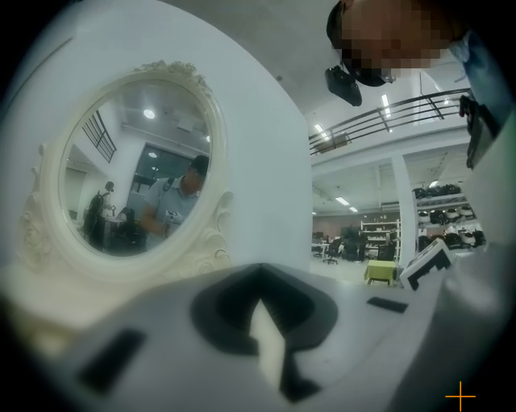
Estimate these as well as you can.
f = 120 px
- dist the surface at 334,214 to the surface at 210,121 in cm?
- 611.3 cm
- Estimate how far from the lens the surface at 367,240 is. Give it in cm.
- 407.1 cm
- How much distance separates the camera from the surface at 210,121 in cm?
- 34.0 cm
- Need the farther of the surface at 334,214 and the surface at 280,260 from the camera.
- the surface at 334,214
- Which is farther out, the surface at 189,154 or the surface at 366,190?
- the surface at 366,190
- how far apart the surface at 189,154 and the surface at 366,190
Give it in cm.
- 489.3 cm
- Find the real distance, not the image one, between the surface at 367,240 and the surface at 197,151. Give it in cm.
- 634.2 cm
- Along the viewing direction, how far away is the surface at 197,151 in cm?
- 32.9 cm
